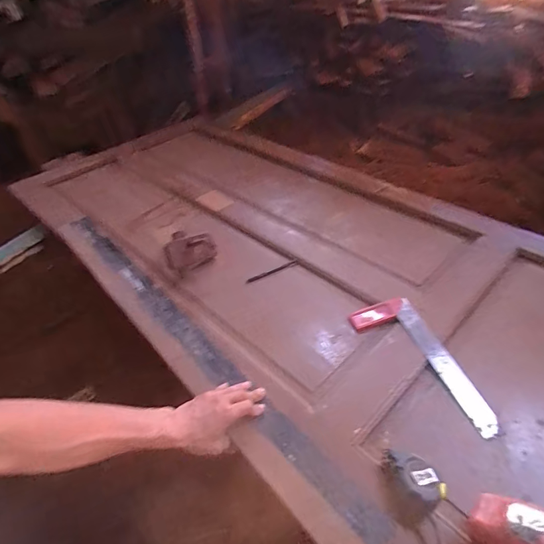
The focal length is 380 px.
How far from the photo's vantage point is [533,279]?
0.83 m

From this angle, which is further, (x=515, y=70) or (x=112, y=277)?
(x=515, y=70)

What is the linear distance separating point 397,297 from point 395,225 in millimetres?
307

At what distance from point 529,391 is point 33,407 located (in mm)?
741

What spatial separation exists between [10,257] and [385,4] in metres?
2.02

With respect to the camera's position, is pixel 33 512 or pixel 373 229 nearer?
pixel 373 229

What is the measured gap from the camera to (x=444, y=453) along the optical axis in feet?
1.93

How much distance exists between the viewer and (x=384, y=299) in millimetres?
819

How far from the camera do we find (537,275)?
0.83 m

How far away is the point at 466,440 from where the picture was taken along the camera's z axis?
601mm

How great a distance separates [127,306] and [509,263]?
844 mm

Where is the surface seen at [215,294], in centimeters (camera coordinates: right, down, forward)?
(-12.7, 5.2, 87.1)

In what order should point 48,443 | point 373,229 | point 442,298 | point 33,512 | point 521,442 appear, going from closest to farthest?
point 48,443
point 521,442
point 442,298
point 373,229
point 33,512

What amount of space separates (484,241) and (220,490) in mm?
1122

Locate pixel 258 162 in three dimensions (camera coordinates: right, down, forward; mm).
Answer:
(-49, -396, 1388)

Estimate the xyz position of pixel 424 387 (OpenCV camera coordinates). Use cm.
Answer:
(26.4, 20.1, 66.8)

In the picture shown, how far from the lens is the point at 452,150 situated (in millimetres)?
1708

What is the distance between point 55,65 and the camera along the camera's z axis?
2042 mm

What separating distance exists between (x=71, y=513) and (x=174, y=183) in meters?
1.10

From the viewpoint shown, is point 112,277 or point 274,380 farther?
point 112,277

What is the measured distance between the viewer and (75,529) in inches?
47.49

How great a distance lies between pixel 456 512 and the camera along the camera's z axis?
0.54m

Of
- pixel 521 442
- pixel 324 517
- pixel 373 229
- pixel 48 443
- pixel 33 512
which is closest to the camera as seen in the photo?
pixel 48 443
